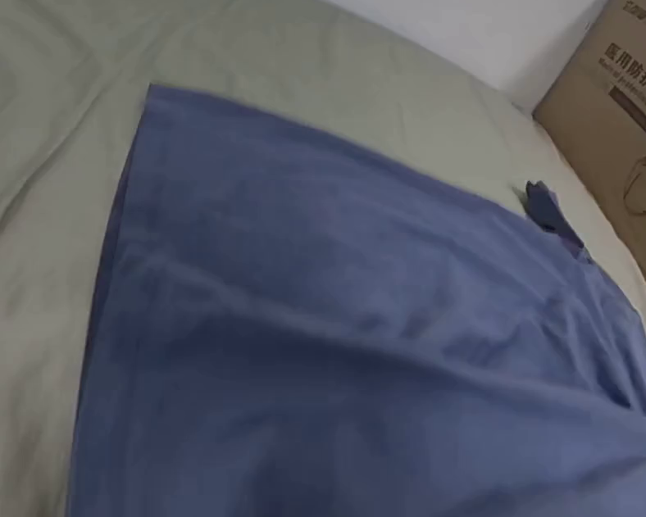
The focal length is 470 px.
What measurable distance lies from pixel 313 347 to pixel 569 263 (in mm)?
391

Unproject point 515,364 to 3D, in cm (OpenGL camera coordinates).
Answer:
(14.7, -7.1, -33.2)

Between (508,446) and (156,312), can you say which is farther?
(508,446)

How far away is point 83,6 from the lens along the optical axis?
1.424 feet

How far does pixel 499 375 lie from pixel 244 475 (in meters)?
0.202

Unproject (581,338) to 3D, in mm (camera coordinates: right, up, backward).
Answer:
(261, -65, -426)

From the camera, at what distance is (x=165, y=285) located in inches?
8.69

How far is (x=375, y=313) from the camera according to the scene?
285mm

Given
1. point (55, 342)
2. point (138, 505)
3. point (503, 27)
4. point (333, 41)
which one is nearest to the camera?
point (138, 505)

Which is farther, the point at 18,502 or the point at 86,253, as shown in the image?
the point at 86,253

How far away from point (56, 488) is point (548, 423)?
0.319 m

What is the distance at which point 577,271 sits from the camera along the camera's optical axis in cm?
49.8

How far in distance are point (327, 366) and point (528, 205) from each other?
448mm

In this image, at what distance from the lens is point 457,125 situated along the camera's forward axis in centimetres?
67.0

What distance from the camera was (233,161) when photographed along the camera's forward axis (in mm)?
324

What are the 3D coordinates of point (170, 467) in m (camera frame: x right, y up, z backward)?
(-0.056, -0.081, -0.160)

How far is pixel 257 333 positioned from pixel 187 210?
89mm

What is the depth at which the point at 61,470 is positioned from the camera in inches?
5.42

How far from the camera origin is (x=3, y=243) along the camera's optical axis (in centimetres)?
19.0

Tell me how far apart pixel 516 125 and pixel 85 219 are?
930mm

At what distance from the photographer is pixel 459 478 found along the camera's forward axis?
23.5cm

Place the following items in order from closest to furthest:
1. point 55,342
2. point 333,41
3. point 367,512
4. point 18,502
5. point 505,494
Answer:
point 18,502 → point 55,342 → point 367,512 → point 505,494 → point 333,41

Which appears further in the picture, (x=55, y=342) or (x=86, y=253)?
(x=86, y=253)
